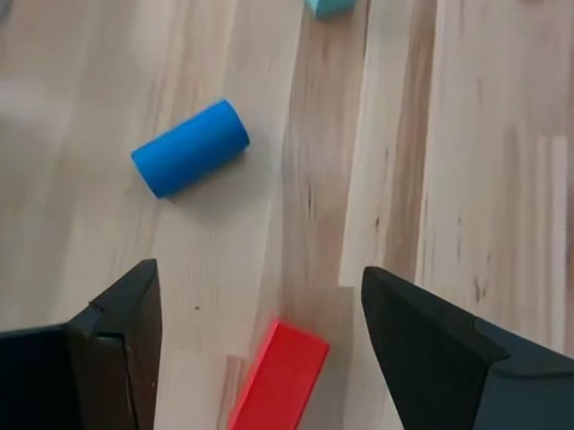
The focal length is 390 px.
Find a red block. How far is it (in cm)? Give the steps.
Location: (278, 376)
Opposite edges: (249, 371), (309, 398)
Size in pixels = √((309 - 249)² + (398 - 371)²) = 66 px
True size ≈ 3.2 cm
Depth = focal length × true size / size in pixels = 390 × 3.2 / 66 = 18.9 cm
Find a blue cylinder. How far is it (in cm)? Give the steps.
Location: (189, 146)
Opposite edges: (144, 179), (240, 122)
Size in pixels = √((240 - 144)² + (179 - 122)²) = 112 px
True size ≈ 6.0 cm
Depth = focal length × true size / size in pixels = 390 × 6.0 / 112 = 20.9 cm
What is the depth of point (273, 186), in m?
0.233
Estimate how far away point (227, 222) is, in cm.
22.9
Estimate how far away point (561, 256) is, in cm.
22.8
